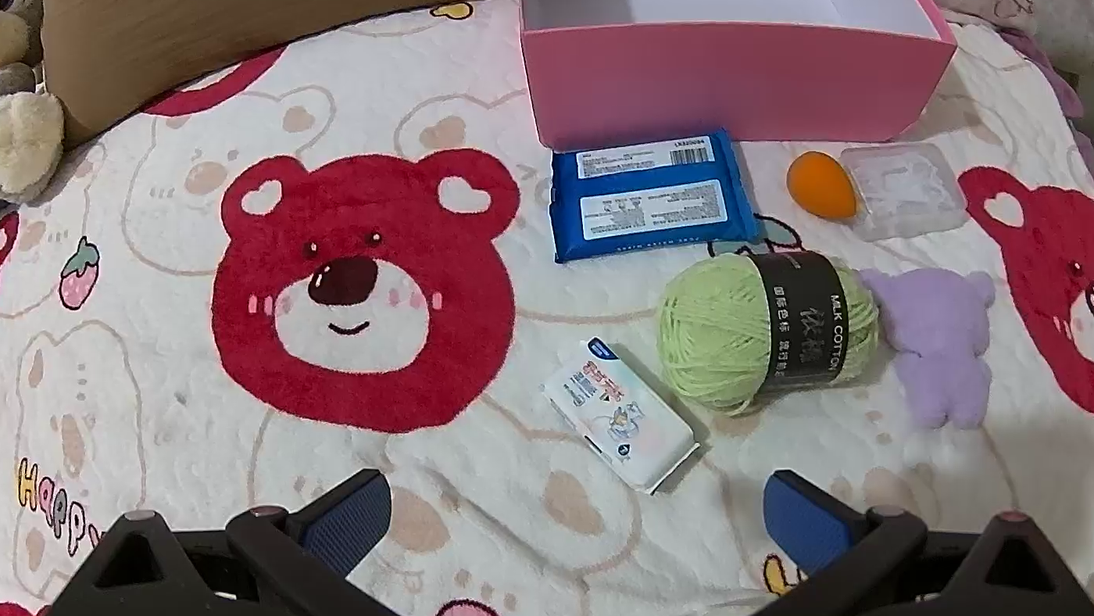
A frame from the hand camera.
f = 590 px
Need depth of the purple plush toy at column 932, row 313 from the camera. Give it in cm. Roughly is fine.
The camera is 30 cm from the purple plush toy at column 932, row 313.
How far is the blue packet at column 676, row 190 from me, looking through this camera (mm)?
Roughly 365 mm.
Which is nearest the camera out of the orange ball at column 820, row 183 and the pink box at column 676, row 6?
The orange ball, by the look of it.
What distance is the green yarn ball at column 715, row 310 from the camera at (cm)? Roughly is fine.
28 cm, roughly.
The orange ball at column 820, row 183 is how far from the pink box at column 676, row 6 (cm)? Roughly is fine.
Best guess: 23 cm.
